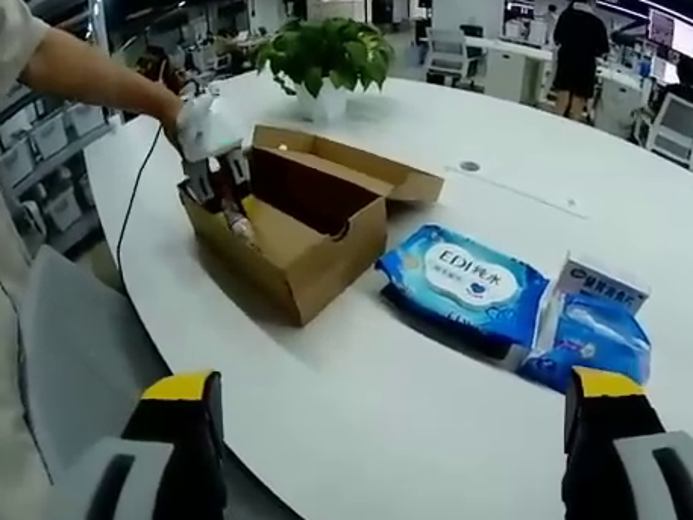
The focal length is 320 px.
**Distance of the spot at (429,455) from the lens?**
~23.4 centimeters

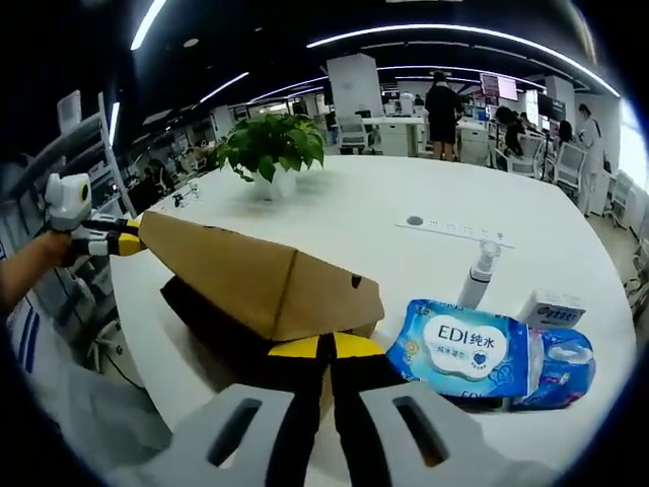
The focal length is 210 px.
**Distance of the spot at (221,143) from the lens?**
~57.5 centimeters

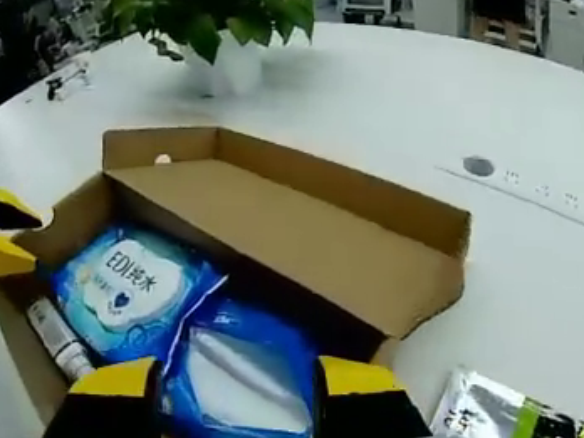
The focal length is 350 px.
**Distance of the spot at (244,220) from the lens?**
~25.5 centimeters

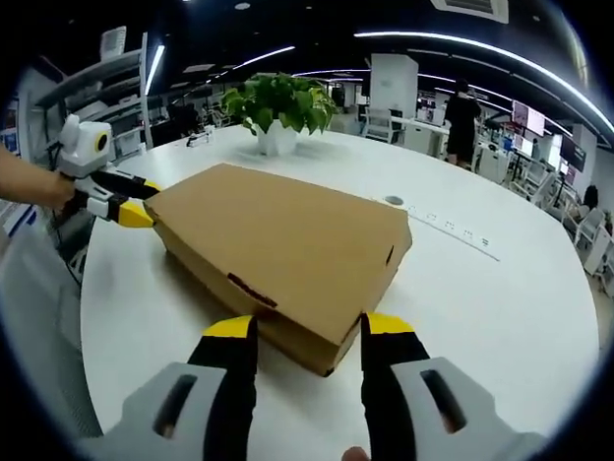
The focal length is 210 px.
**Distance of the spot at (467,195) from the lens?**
~44.8 centimeters

